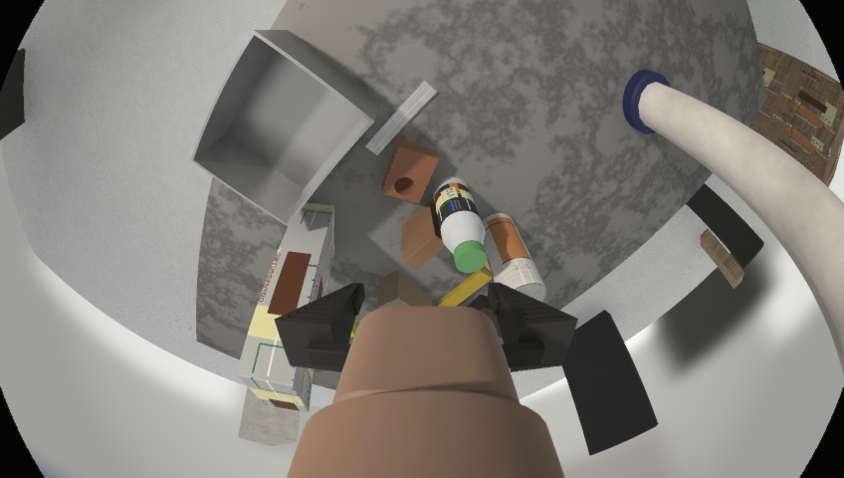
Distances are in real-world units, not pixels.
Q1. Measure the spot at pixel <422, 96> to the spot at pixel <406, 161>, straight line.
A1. 0.072 metres

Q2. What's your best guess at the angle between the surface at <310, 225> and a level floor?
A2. 90 deg

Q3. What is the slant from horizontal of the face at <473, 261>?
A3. 0 deg

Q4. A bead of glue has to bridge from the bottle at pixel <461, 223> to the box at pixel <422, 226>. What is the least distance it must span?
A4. 0.004 metres

